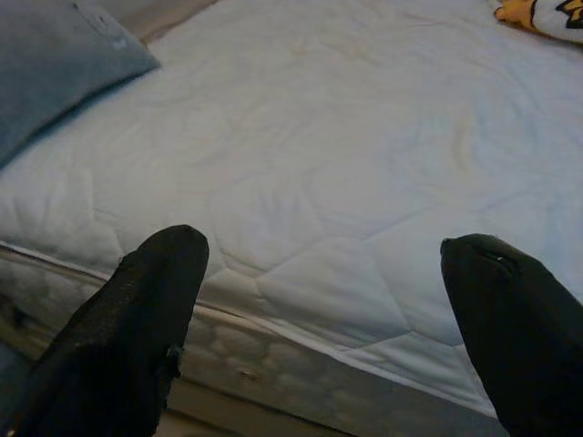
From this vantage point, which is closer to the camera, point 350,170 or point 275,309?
point 275,309

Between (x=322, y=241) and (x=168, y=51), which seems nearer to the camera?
(x=322, y=241)

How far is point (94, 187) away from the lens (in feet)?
1.50

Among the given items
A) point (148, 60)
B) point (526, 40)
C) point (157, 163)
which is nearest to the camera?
point (157, 163)

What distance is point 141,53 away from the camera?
0.69 m

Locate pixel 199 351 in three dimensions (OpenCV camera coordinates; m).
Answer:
(-0.115, 0.157, 0.439)

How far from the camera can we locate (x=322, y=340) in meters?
0.35

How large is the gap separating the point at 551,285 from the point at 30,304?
655 millimetres

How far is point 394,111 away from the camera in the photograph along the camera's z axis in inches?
18.89

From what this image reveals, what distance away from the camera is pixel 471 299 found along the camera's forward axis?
0.277 feet

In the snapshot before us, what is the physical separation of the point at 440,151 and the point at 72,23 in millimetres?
604

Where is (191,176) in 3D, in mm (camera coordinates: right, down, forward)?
(-125, -51, 445)

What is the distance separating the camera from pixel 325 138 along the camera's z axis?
0.46 metres

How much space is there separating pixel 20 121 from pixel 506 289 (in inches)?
25.74

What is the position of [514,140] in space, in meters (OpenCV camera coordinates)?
(0.237, -0.085, 0.401)

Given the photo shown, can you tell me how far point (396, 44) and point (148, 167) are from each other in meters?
0.47

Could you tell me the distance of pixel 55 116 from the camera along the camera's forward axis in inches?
22.73

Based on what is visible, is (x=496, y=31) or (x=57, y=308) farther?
(x=496, y=31)

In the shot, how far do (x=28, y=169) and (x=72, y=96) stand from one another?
160 mm

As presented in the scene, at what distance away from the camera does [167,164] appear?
467 mm

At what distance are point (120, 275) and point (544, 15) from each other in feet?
2.28

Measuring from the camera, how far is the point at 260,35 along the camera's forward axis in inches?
31.48

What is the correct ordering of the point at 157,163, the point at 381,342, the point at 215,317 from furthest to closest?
the point at 157,163 → the point at 215,317 → the point at 381,342
